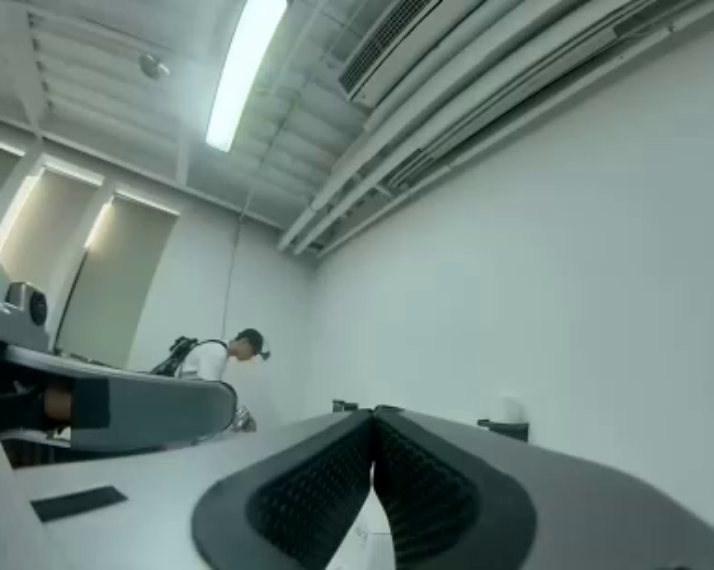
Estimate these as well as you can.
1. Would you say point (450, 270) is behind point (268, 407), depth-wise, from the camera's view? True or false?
False.
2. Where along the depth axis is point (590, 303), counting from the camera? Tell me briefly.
0.83 m from the camera.
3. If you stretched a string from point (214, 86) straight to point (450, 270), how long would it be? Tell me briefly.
It comes to 1.99 m.
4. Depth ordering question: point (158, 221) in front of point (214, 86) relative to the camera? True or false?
False.
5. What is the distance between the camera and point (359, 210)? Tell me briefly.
Somewhere near 2.77 m.
